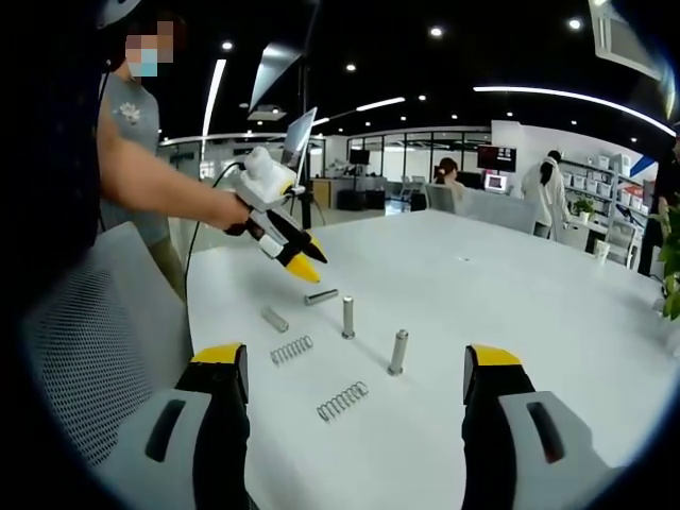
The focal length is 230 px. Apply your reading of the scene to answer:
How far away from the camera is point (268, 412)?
16.1cm

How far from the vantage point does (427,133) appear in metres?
4.523

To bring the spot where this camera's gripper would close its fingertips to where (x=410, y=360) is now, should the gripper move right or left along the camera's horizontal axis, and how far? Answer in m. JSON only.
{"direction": "right", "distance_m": 0.067}

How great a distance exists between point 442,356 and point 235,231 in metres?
0.336

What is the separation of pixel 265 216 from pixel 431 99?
4.551 meters

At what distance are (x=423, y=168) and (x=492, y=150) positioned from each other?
1.958 metres

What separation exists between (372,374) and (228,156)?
201.65 inches

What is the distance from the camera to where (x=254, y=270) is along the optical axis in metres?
0.464

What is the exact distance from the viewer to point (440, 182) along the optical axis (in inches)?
94.17

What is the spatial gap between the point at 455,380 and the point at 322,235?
0.606 metres

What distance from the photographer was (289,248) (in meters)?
0.314

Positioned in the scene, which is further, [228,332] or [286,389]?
[228,332]

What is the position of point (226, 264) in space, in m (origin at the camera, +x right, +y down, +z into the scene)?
(-0.298, 0.032, 0.489)

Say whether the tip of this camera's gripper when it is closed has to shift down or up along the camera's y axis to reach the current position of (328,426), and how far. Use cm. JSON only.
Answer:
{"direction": "down", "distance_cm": 9.4}

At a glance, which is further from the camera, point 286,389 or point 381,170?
point 381,170

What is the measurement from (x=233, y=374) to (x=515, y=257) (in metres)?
0.738

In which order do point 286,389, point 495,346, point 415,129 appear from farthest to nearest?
point 415,129 → point 495,346 → point 286,389

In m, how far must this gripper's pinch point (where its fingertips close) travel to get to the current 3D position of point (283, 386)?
0.128

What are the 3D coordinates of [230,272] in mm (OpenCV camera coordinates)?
(-264, 48, 446)

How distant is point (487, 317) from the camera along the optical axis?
0.299 metres

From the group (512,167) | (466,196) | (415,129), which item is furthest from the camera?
(415,129)

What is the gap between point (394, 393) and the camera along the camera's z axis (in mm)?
190

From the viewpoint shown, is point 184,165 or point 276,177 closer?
point 276,177

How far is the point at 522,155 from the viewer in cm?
300.4

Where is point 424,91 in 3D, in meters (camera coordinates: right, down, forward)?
(1.372, -2.909, 3.194)

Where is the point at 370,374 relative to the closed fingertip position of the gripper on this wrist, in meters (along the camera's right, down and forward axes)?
(0.018, 0.072, 0.090)

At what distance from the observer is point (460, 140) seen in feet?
13.495
